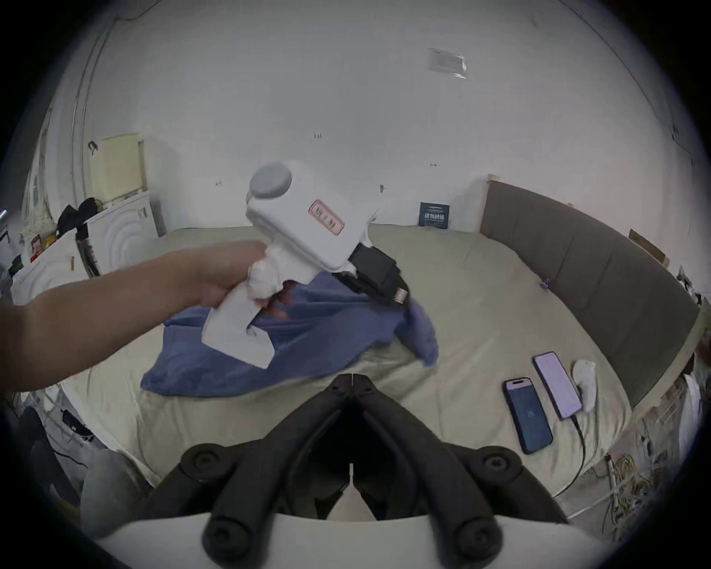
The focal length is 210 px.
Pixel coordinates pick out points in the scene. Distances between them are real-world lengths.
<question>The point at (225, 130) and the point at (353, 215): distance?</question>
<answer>128.6 cm</answer>
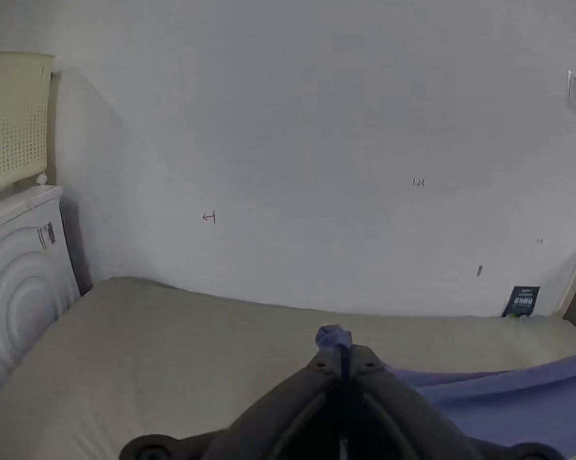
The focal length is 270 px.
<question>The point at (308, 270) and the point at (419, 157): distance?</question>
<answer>51.0 cm</answer>
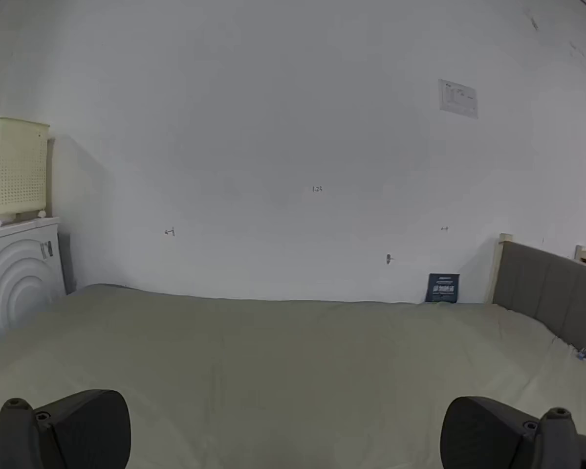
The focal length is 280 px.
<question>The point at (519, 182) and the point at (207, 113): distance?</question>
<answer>156.4 cm</answer>
